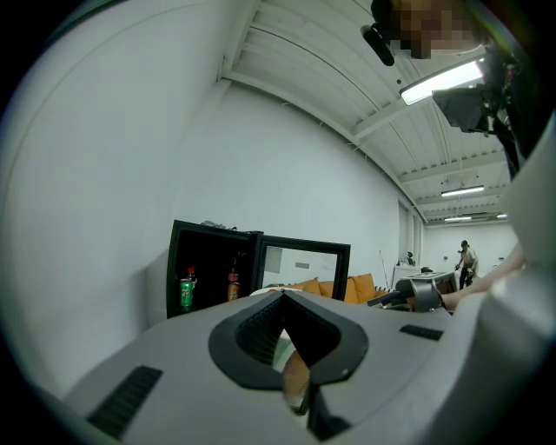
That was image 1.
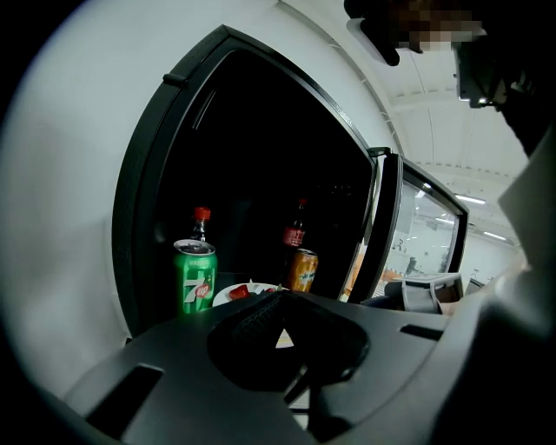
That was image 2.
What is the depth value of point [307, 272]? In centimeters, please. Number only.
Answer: 27.4
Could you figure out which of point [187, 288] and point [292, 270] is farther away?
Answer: point [292, 270]
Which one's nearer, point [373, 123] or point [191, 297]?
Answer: point [191, 297]
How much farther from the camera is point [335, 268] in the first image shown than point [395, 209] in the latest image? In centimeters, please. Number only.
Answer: 28.0
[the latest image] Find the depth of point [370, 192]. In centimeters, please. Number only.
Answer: 25.0
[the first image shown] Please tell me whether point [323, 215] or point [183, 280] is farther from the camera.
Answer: point [323, 215]
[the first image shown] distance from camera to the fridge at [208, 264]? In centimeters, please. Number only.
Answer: 62.9
